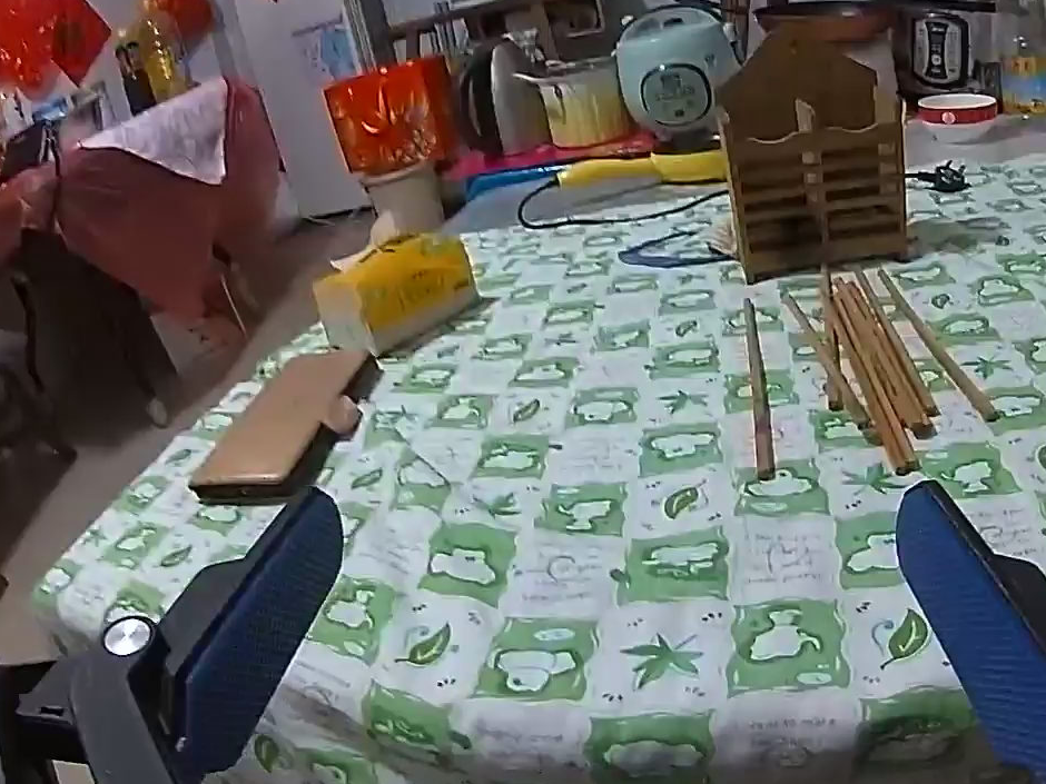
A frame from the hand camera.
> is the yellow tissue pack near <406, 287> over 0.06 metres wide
yes
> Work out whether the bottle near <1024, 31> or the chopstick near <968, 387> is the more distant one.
the bottle
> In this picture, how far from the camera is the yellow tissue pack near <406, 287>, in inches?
roughly 22 inches
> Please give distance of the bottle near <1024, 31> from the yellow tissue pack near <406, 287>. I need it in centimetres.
roughly 93 centimetres
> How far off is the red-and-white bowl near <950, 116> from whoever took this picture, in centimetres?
roughly 87 centimetres
